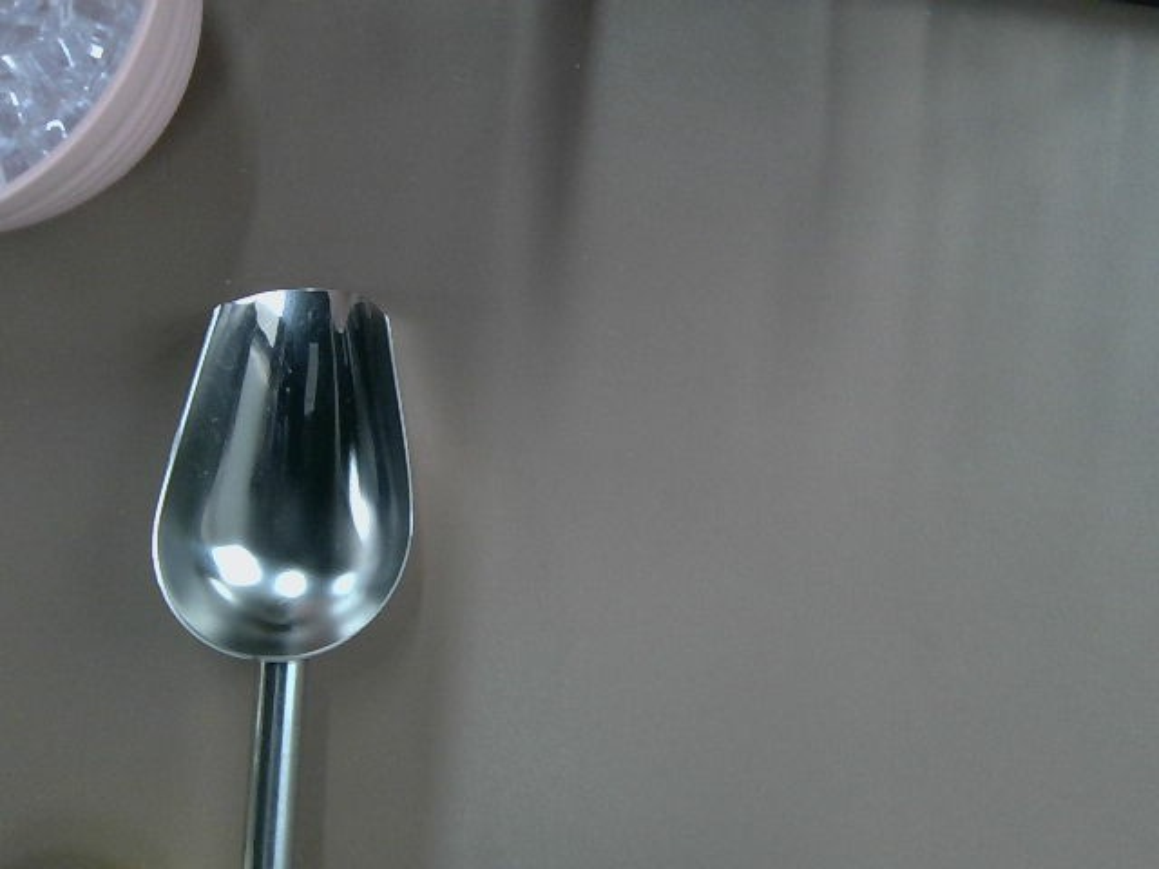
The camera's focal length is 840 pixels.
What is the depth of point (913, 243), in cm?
35.9
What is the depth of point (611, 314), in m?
0.358
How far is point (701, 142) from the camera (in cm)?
35.6
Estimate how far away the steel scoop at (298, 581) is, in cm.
31.6
